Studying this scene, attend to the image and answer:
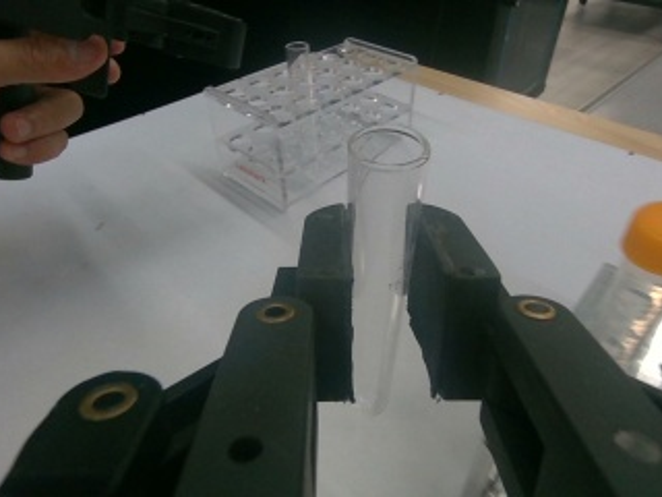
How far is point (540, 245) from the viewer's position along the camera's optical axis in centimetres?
30.0

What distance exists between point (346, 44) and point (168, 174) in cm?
19.5

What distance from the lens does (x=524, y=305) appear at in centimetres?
7.5

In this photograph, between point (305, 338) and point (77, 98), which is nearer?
point (305, 338)

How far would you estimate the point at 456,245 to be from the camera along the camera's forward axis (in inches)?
3.42

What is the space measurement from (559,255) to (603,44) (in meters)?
3.042

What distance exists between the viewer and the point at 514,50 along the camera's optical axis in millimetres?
1575

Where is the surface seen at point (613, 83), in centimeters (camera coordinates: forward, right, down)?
(218.3, 141.3, -82.2)

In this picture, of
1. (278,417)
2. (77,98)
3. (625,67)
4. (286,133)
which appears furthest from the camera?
(625,67)

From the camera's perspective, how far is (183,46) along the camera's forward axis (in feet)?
0.725

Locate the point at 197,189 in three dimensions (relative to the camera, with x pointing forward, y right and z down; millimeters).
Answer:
(362, -106, -47)

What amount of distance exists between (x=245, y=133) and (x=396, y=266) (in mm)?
263

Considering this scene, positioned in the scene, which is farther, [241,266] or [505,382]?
[241,266]

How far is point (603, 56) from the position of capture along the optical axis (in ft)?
8.134

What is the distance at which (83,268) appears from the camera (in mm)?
298

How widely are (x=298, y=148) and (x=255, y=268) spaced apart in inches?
3.78

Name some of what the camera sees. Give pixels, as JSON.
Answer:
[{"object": "uncapped clear glass tube", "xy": [385, 249]}]

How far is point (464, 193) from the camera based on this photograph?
34.7 cm
